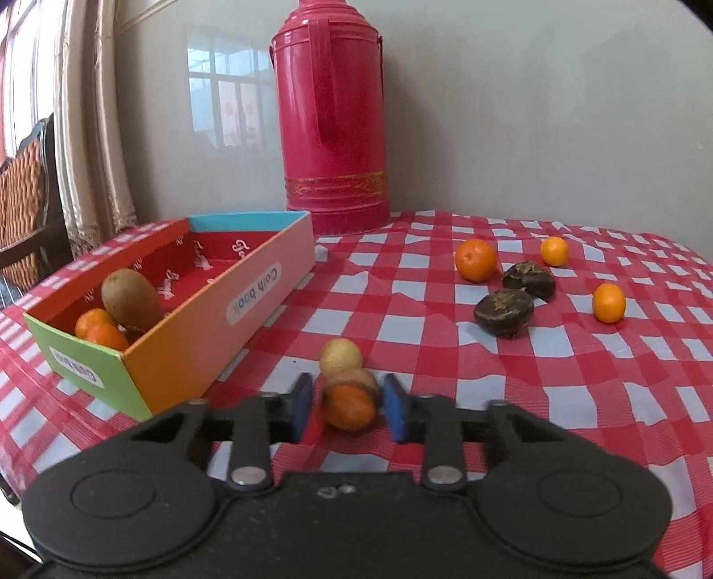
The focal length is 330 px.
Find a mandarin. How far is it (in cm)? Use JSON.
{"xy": [476, 260], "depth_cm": 27.3}
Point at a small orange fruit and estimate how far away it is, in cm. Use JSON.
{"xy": [350, 409], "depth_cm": 13.9}
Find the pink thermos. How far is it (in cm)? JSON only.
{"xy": [332, 116], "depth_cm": 34.2}
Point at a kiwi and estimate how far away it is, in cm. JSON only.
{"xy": [129, 294], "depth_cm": 21.4}
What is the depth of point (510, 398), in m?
0.16
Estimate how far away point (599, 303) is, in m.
0.21
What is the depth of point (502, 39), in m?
0.35
